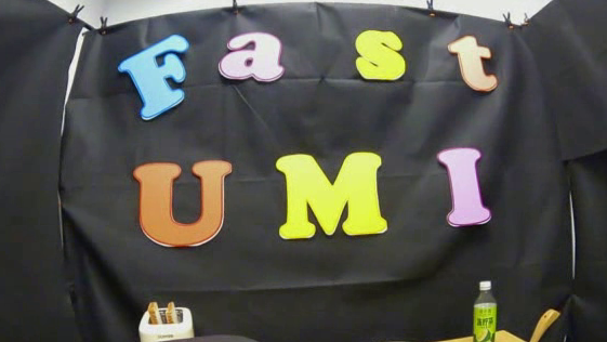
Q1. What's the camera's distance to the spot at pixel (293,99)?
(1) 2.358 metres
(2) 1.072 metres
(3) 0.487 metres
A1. (2) 1.072 metres

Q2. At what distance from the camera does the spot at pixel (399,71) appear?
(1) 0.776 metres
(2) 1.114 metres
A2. (2) 1.114 metres

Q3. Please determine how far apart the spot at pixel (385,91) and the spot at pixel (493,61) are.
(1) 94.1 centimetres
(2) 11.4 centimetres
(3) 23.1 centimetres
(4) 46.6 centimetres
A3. (4) 46.6 centimetres

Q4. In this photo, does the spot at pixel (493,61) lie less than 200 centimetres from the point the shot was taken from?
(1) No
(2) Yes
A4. (2) Yes

